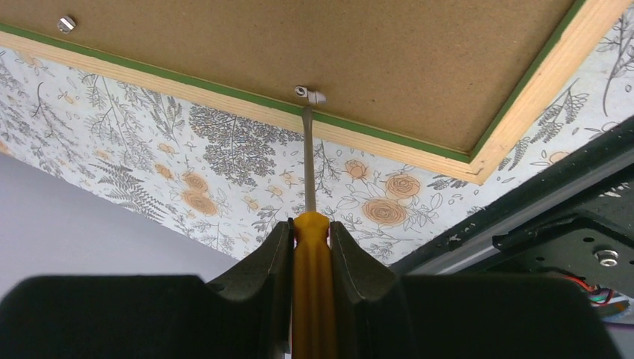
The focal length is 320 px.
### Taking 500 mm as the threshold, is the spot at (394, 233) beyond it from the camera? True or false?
false

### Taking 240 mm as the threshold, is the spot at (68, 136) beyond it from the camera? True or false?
true

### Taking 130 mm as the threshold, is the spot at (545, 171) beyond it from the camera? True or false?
true

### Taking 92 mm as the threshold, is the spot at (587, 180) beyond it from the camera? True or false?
true

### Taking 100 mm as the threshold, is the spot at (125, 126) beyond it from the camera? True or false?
true

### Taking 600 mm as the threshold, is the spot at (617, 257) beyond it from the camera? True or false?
false

